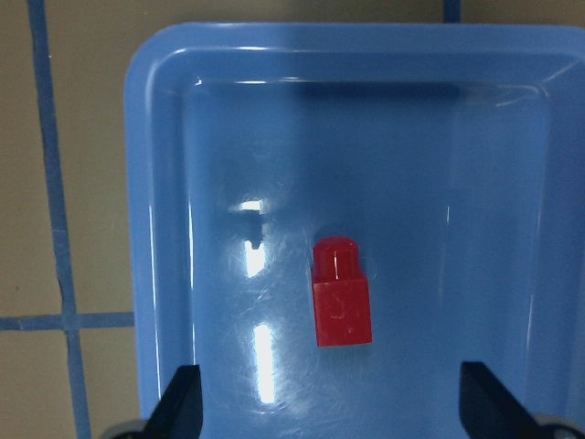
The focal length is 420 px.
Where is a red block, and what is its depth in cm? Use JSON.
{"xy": [340, 283], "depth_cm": 23.4}
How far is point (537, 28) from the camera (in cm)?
21.5
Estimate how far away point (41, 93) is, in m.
0.245
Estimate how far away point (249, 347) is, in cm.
27.0
